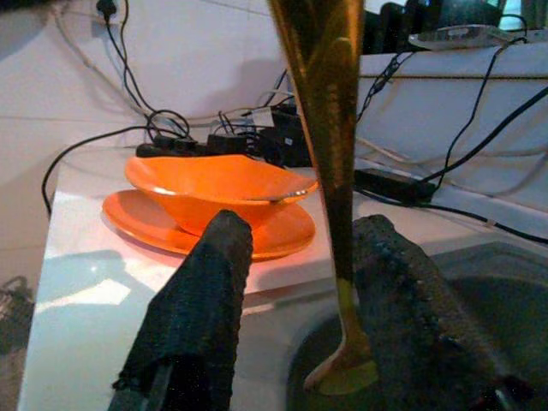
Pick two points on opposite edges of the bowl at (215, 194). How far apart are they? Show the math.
Real size ≈ 14.3 cm
Opposite edges: (148, 196), (309, 193)
Size in pixels = √((309 - 148)² + (196 - 193)²) = 161 px
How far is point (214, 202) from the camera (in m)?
0.273
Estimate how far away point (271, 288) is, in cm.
27.3
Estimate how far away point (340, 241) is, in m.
0.084
